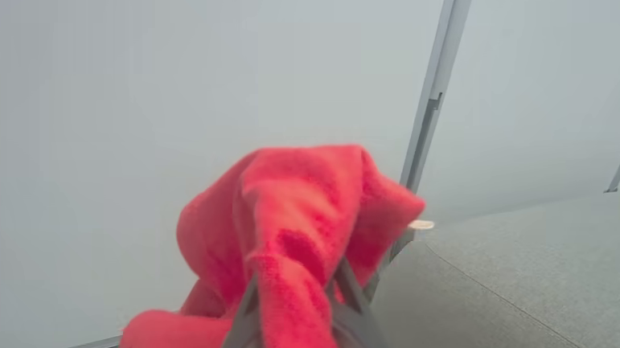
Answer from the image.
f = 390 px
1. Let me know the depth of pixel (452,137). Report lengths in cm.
91.4cm
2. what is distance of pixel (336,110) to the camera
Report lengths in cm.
72.6cm
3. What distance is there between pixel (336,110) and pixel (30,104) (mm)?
458mm
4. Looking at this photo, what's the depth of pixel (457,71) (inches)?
33.4in
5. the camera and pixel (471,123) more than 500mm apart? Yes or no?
yes
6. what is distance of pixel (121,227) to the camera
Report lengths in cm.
58.7cm
